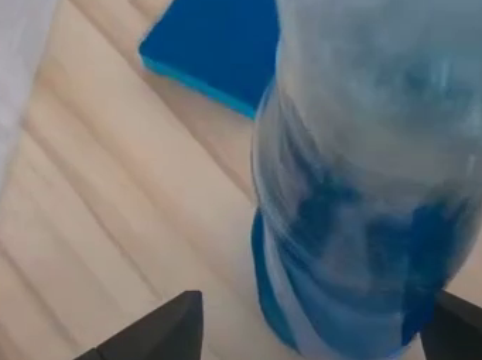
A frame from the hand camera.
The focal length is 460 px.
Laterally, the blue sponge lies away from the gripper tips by 1.6 inches to the left.
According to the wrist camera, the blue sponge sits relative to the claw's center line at 2.4 inches up.
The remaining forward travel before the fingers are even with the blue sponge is 5.1 inches.
